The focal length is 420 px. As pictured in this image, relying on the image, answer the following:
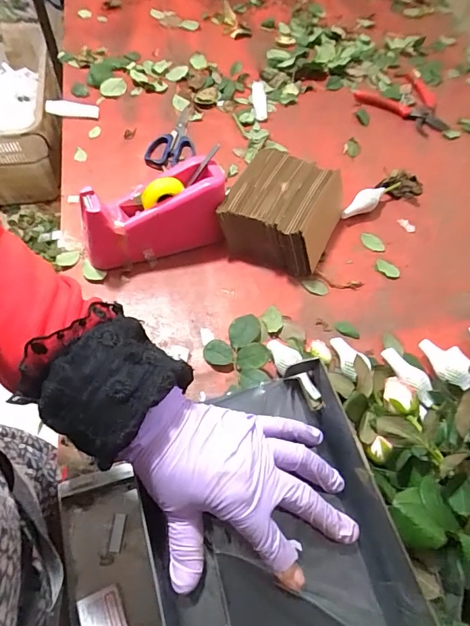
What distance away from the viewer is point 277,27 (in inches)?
36.72

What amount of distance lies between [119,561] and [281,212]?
44.5 centimetres

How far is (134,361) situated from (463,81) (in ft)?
3.04

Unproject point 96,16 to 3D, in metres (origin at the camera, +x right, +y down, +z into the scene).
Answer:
(-0.309, -0.664, 0.950)

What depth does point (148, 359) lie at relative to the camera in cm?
28.9

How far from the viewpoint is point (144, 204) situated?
570 millimetres

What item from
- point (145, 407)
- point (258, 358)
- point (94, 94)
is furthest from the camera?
point (94, 94)

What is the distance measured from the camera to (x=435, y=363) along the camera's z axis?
0.52 meters

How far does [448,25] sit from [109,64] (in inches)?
28.48

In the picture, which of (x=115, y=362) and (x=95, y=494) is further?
(x=95, y=494)

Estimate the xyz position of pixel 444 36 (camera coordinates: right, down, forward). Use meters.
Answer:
(0.444, -0.587, 0.899)

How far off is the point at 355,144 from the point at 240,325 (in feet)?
1.38

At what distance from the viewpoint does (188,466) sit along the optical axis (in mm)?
282

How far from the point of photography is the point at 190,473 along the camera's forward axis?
0.28 meters

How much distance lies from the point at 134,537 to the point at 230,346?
23.6 cm

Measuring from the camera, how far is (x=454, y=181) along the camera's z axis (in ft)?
2.37

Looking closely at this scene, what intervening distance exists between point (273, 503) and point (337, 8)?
1138mm

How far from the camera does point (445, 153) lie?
0.76 meters

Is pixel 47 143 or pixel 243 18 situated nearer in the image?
pixel 243 18

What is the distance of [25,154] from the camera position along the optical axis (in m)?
1.44

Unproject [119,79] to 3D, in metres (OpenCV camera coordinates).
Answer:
(-0.218, -0.438, 0.798)

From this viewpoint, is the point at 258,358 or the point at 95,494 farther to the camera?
the point at 258,358

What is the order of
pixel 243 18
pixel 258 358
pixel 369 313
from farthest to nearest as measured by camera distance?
pixel 243 18
pixel 369 313
pixel 258 358
